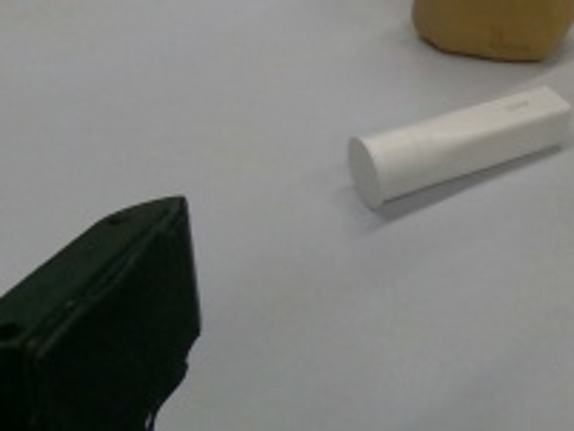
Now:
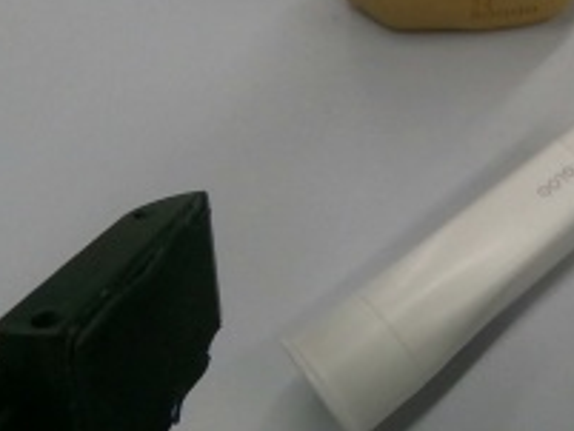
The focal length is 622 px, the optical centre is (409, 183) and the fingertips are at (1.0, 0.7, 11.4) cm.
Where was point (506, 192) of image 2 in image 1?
[488, 105]
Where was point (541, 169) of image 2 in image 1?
[510, 99]
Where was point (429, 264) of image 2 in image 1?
[439, 124]
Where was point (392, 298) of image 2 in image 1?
[418, 131]
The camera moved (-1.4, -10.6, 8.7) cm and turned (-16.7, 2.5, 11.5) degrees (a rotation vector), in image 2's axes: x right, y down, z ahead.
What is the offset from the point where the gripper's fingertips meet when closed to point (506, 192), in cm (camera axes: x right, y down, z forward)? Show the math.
In image 1: (488, 105)
Lens distortion: small
With the camera's turn undone = (488, 105) rotated by (16.7, -2.5, -11.5) degrees = (428, -103)
Parallax in y = -103 − 192 = -295 px
Pixels from centre = -103 − 183 = -286 px
Depth = (focal length × move down − pixels from centre × move ahead) ÷ parallax = (622 × (-10.6) − (-286) × 8.7) ÷ (-295) = (-6593.2 − (-2488.2)) ÷ (-295) = -4105 ÷ (-295) = 13.9 cm
Right of the camera = (x − centre x) × depth ÷ focal length = (506 − 409) × 13.9 ÷ 622 = 2.2 cm
Down from the camera = (y − centre y) × depth ÷ focal length = (192 − 183) × 13.9 ÷ 622 = 0.2 cm
From the fingertips = (right, down, depth) − fingertips = (2.2, 0.2, 13.9) − (1.0, 0.7, 11.4) = (1.2, -0.5, 2.5) cm
If I closed now, would that point be between the fingertips? no
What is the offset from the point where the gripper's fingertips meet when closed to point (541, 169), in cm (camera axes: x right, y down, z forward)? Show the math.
In image 1: (510, 99)
Lens distortion: small
With the camera's turn undone = (510, 99) rotated by (16.7, -2.5, -11.5) degrees = (451, -115)
Parallax in y = -115 − 169 = -284 px
Pixels from centre = -115 − 183 = -298 px
Depth = (focal length × move down − pixels from centre × move ahead) ÷ parallax = (622 × (-10.6) − (-298) × 8.7) ÷ (-284) = (-6593.2 − (-2592.6)) ÷ (-284) = -4000.6 ÷ (-284) = 14.1 cm
Right of the camera = (x − centre x) × depth ÷ focal length = (541 − 409) × 14.1 ÷ 622 = 3.0 cm
Down from the camera = (y − centre y) × depth ÷ focal length = (169 − 183) × 14.1 ÷ 622 = -0.3 cm
From the fingertips = (right, down, depth) − fingertips = (3.0, -0.3, 14.1) − (1.0, 0.7, 11.4) = (2.0, -1.0, 2.7) cm
If I closed now, would that point be between the fingertips? no
